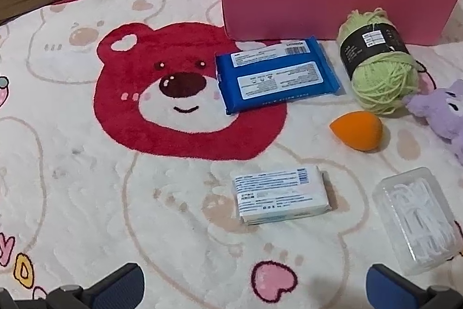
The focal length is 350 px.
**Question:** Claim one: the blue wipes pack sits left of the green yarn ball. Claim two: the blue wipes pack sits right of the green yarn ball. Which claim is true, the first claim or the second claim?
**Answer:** the first claim

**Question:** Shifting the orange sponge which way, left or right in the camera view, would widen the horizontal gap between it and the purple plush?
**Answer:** left

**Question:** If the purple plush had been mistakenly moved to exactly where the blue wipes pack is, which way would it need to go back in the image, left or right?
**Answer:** right

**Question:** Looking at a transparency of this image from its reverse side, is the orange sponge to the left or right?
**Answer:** left

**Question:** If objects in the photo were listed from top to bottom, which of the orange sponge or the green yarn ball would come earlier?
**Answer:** the green yarn ball

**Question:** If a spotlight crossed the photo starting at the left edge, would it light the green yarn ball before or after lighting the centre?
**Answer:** after

